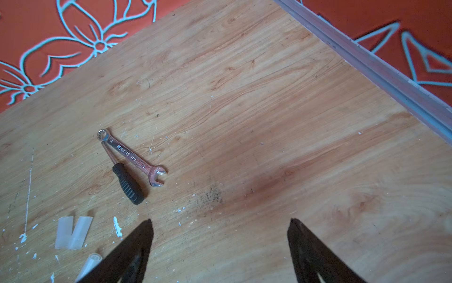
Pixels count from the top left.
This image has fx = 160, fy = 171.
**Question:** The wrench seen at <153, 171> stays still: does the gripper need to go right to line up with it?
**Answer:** nope

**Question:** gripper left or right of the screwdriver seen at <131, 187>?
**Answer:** right

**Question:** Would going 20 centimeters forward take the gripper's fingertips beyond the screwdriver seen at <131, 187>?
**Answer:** yep

